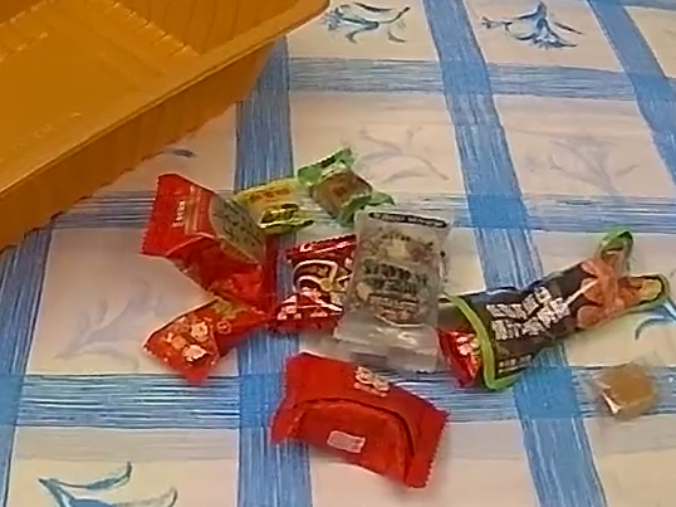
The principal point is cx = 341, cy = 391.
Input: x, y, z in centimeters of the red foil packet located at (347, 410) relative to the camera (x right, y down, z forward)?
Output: (1.5, 2.6, 35.2)
